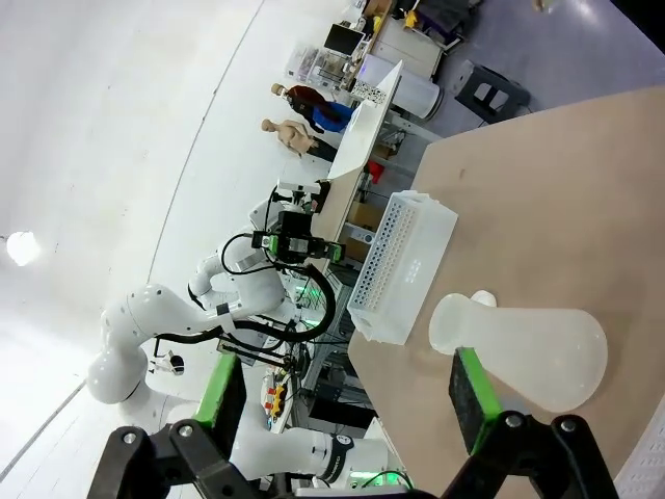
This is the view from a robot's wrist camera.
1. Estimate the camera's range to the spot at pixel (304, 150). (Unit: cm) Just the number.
416
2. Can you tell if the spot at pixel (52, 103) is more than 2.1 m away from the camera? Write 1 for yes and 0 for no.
1
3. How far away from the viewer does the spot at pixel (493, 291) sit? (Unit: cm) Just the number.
49
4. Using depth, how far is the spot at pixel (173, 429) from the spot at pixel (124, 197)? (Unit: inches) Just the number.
179
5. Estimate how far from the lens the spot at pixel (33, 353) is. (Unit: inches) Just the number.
125
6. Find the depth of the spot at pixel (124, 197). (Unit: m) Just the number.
3.88
